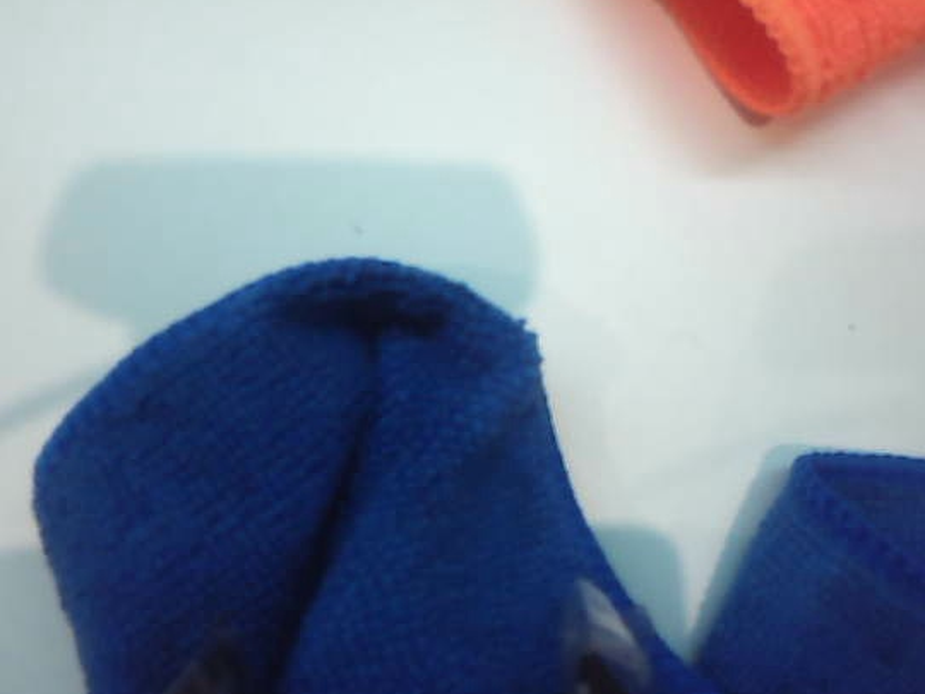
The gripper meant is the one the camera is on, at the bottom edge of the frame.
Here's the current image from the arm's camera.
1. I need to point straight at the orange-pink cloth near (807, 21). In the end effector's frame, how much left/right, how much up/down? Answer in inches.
You'd move 2.4 in right and 2.6 in up.
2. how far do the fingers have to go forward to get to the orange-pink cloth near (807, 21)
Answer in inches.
Around 2.8 in forward.
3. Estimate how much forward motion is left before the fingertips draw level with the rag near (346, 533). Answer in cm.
About 1.7 cm along the axis.
